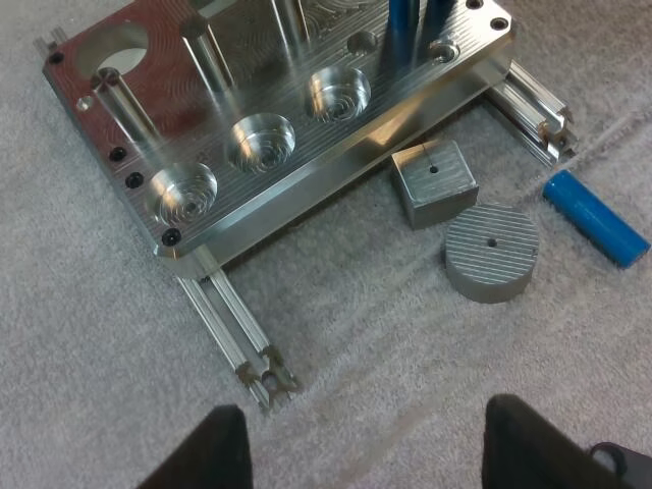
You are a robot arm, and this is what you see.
Question: In three-dimensional space, how far apart are the blue cylinder at (609, 233) and the round ribbed disc at (492, 239), in millimeters? A rough figure will do. Format: JSON
Answer: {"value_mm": 66}

Question: Could you tell me whether the round ribbed disc would fit into a gap 20 mm wide? Format: JSON
Answer: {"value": false}

Question: Measure longest side of the metal fixture at (535, 116). Report lengths in millimeters. A rough figure will do. Format: JSON
Answer: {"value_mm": 62}

